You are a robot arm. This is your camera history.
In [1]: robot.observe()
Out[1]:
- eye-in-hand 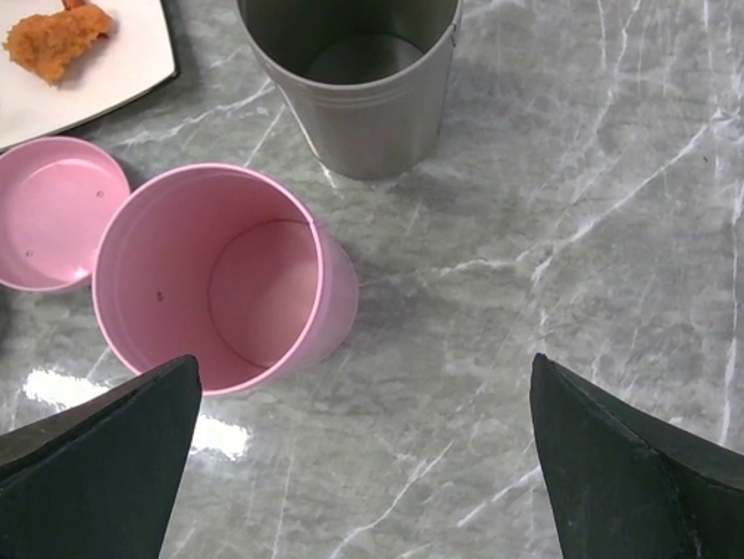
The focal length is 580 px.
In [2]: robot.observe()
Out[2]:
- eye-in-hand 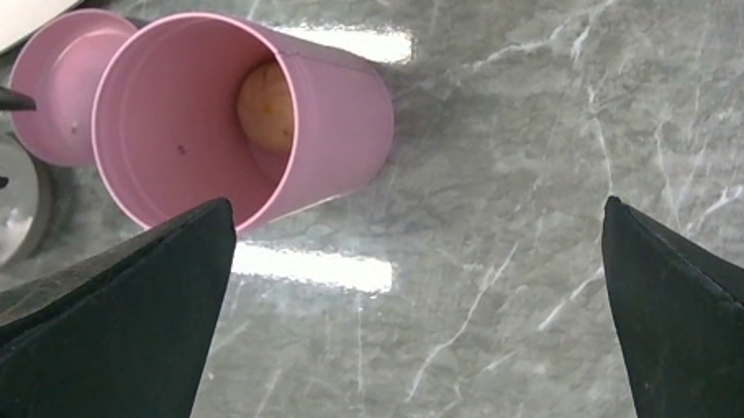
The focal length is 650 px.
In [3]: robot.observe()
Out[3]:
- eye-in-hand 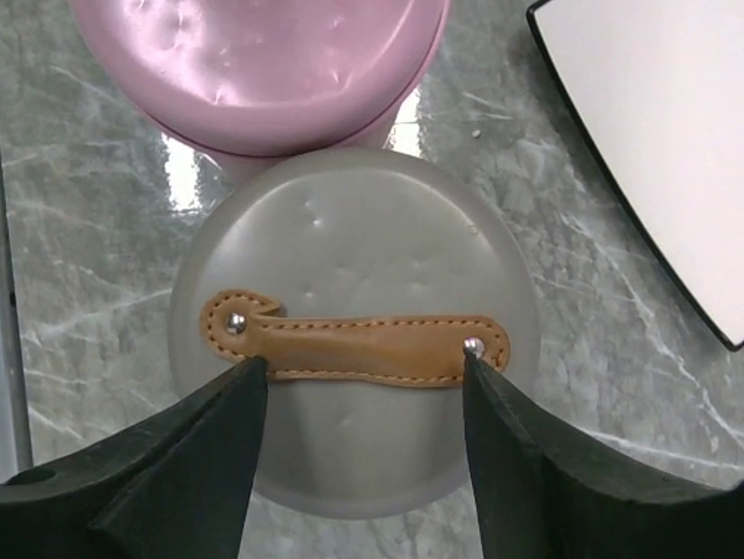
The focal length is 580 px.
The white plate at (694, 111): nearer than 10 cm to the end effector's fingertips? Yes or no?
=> no
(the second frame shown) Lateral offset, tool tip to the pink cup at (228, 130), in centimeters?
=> left 12.9
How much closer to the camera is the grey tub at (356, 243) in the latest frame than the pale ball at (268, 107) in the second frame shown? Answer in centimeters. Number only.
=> 25.4
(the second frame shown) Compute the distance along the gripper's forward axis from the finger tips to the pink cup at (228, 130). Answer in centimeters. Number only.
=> 18.3
